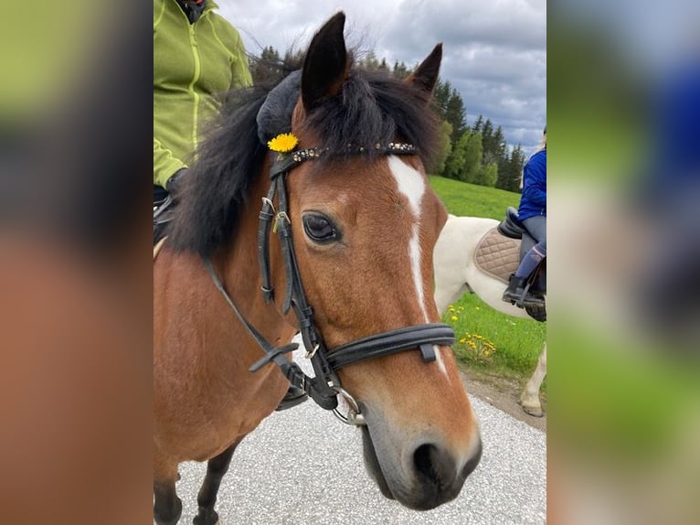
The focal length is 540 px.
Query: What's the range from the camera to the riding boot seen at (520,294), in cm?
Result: I'd say 301.8 cm.
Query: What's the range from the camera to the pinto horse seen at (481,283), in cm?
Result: I'd say 332.4 cm.
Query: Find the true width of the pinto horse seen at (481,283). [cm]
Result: roughly 58.9 cm
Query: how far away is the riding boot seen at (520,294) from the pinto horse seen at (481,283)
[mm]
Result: Roughly 343 mm in a straight line.
